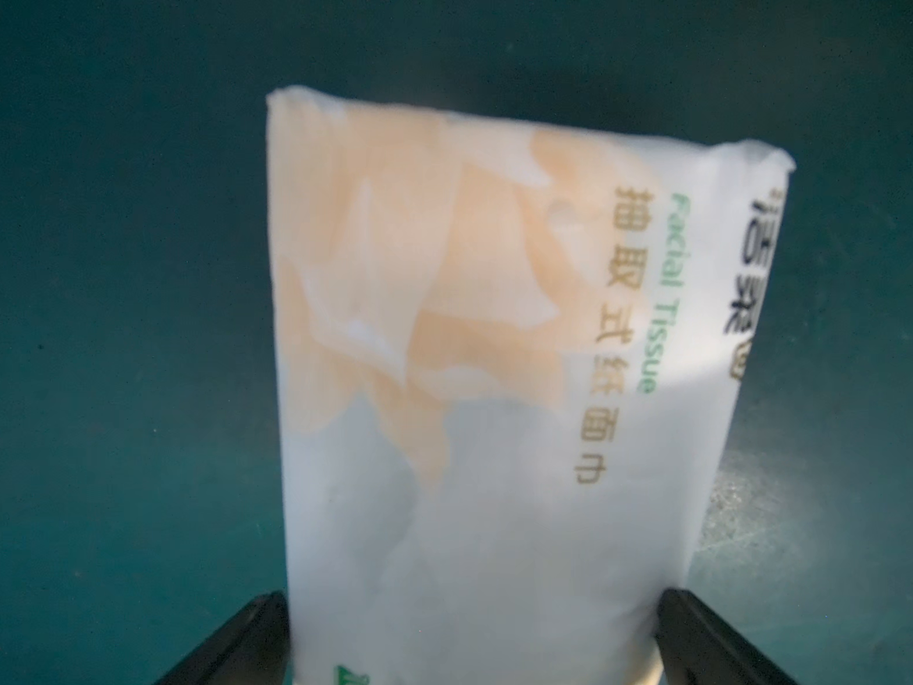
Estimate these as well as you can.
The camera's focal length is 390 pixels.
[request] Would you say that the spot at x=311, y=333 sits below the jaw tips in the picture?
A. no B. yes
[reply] A
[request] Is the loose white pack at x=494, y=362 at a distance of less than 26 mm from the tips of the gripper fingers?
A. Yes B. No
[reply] B
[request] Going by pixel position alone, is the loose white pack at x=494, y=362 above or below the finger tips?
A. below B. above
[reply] B
